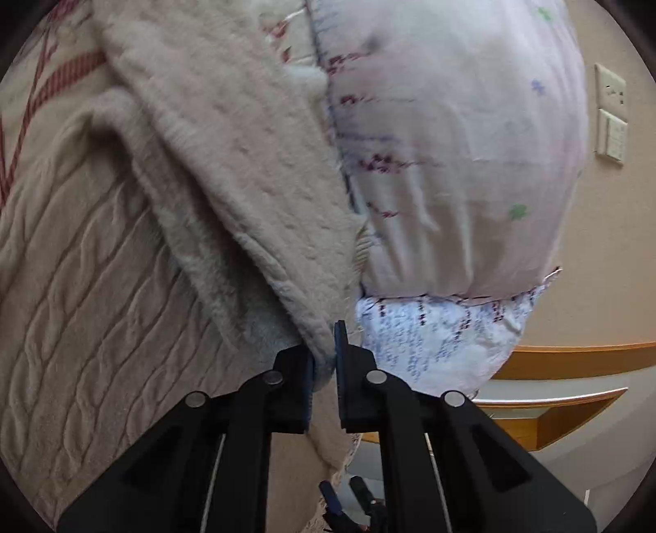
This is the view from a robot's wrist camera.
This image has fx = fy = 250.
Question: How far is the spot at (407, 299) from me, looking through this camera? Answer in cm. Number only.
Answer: 37.8

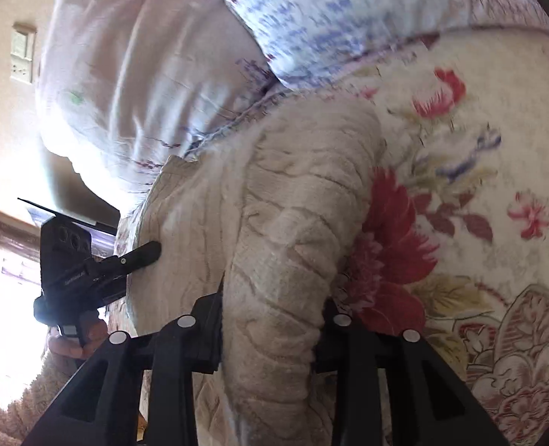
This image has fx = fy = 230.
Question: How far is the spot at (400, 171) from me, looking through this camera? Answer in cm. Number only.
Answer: 11.2

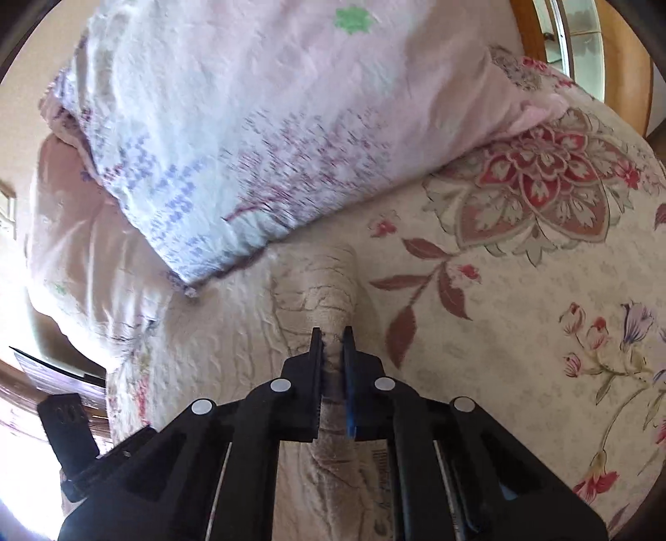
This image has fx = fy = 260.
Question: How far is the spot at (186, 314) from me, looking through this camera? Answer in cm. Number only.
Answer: 22.1

